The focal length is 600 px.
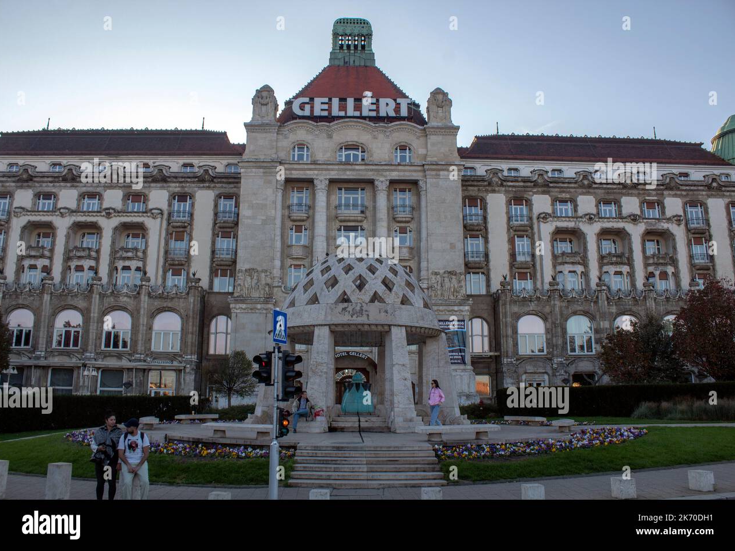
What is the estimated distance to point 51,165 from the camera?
68.0m

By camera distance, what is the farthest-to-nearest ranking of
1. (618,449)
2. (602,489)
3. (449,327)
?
(449,327)
(618,449)
(602,489)

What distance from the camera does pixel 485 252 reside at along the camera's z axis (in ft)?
206

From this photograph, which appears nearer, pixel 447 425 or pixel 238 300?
pixel 447 425

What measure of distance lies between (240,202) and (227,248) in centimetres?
669

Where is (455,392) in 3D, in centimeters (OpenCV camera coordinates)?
(357, 476, 2459)

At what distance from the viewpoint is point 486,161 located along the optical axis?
228ft

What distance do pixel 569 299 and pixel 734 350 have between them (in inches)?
751

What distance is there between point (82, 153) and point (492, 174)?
4571cm

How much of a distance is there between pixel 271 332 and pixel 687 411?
26.4 meters

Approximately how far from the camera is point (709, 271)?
64.1 meters

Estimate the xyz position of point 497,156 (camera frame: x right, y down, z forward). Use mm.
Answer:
(15019, -13787, 69868)

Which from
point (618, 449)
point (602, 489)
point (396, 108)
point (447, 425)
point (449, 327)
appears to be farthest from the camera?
point (396, 108)

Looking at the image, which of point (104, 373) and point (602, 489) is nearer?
point (602, 489)

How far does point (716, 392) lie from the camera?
33.2 m

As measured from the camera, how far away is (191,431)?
2328 centimetres

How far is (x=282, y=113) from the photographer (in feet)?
231

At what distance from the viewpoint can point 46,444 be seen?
2344cm

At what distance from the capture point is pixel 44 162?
68204 mm

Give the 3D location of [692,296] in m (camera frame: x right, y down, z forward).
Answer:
(23.21, 1.50, 43.15)

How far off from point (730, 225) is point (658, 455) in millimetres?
56264

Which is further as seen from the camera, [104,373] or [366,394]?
[104,373]
